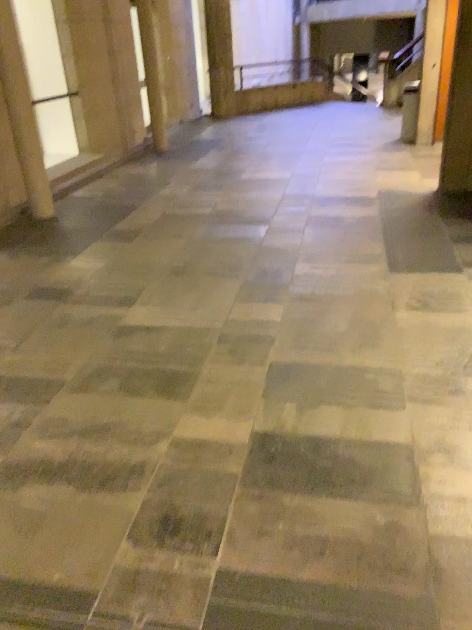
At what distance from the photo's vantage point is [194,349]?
264cm

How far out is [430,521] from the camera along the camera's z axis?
1627mm

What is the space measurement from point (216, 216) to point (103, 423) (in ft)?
9.46

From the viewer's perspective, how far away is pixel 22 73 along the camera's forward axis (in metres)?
4.61

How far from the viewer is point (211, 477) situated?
6.04ft

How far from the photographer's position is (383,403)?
2.17m

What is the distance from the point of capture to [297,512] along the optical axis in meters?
1.68

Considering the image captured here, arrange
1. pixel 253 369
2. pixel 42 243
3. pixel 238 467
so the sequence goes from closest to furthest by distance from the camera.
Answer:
pixel 238 467, pixel 253 369, pixel 42 243

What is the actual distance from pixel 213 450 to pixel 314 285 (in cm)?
156

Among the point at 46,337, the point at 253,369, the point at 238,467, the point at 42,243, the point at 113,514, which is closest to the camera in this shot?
the point at 113,514

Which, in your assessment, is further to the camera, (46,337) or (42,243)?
(42,243)

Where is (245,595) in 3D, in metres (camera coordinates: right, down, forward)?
(0.03, 0.78, 1.43)

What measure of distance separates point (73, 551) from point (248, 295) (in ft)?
6.11

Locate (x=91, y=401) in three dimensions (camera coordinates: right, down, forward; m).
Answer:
(-0.63, 0.41, 2.29)

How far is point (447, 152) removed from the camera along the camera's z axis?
464 centimetres

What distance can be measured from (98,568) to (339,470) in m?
0.85

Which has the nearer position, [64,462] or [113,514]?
[113,514]

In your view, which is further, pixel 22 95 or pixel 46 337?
pixel 22 95

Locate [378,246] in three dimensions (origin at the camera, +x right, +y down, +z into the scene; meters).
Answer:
(1.05, -0.45, 3.84)

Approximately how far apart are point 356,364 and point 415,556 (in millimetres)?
1030

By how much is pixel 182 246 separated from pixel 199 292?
912mm

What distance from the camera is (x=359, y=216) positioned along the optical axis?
448 centimetres

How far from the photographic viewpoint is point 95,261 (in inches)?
152
